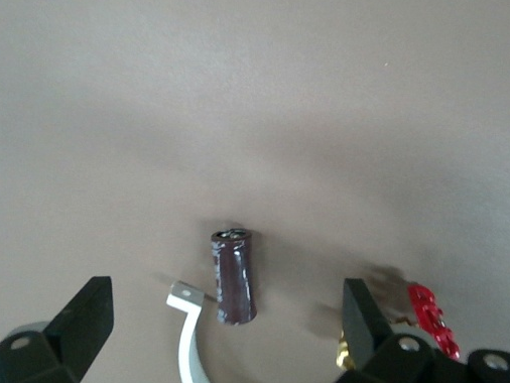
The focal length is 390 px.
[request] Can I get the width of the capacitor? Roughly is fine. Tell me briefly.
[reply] Roughly 0.03m.
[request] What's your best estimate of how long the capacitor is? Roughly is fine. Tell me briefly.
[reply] It comes to about 0.07m.
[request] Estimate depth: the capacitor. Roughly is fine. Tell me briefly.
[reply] That's 0.27m.
